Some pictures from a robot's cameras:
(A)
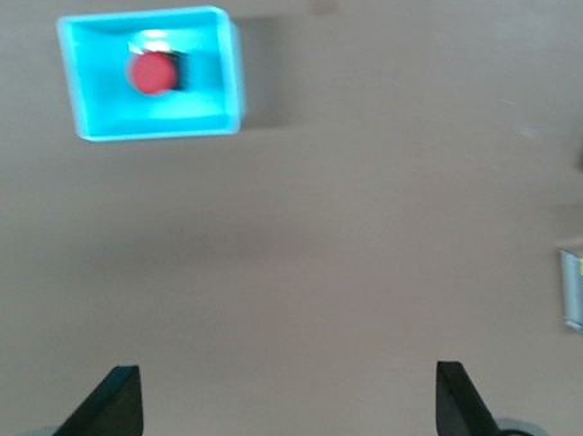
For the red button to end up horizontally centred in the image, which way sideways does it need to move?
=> right
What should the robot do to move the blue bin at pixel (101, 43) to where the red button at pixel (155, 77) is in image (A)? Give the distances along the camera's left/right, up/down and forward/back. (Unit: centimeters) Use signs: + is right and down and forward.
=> 7.1, 4.6, -5.2
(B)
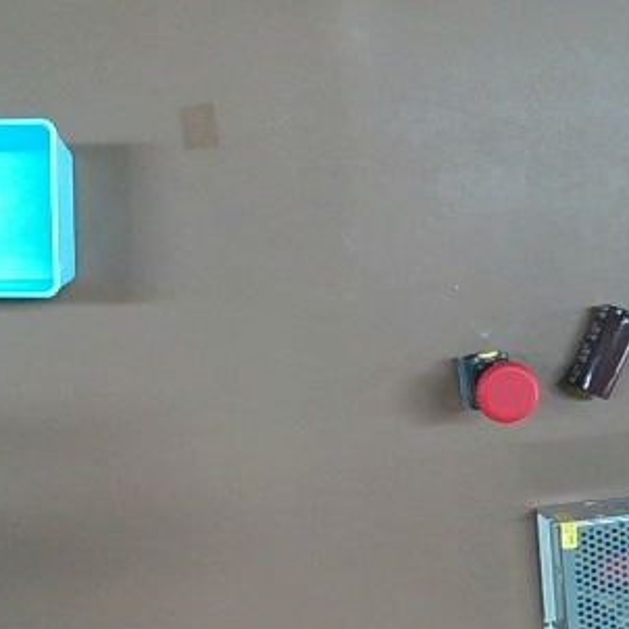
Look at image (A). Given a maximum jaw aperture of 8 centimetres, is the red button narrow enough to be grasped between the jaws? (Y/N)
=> Y
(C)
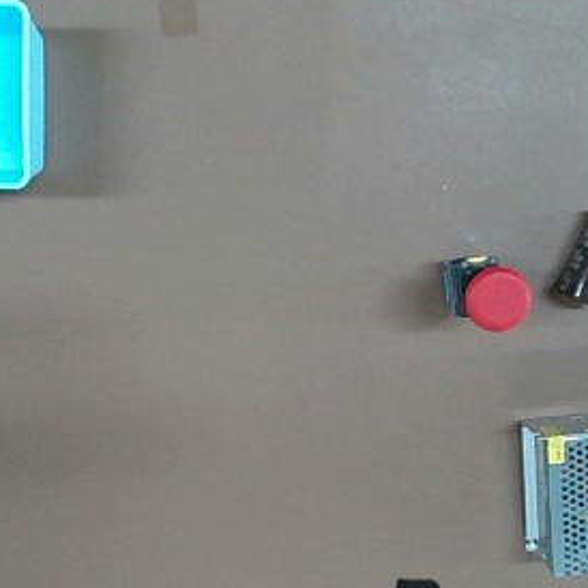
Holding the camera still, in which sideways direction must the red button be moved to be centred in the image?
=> left
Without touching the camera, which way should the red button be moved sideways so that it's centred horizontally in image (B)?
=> left
